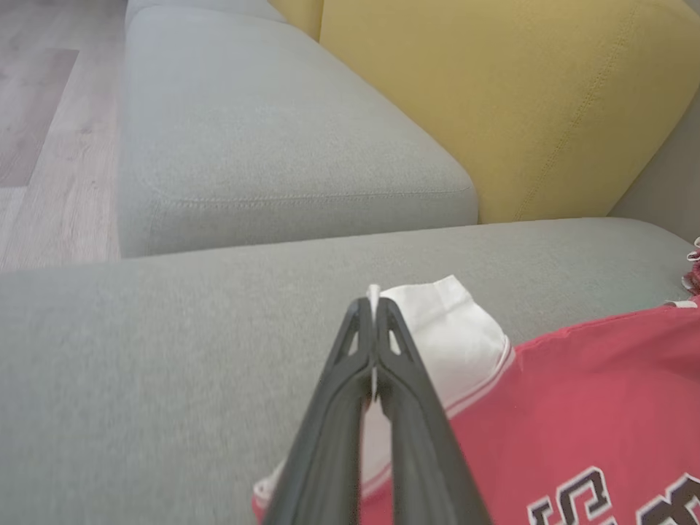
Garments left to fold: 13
Prompt: How far back from the lens is the spot at (267, 446)? Use a full sentence.
Response: The depth of the spot at (267, 446) is 19.5 centimeters.

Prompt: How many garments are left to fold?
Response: 13 garments

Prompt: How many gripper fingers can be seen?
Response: Two

Prompt: Estimate how far from the lens the yellow cushion near (510, 95) is. Use a full sentence.
Response: From the viewpoint of this photo, the yellow cushion near (510, 95) is 61.2 centimeters away.

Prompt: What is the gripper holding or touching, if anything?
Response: It is pinching the white part of a red and white garment.

Prompt: distance camera the spot at (386, 177)
Use a full sentence.
Response: Seen from the camera, the spot at (386, 177) lies at a depth of 55.1 centimeters.

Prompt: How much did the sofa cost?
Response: Can't tell from the photo

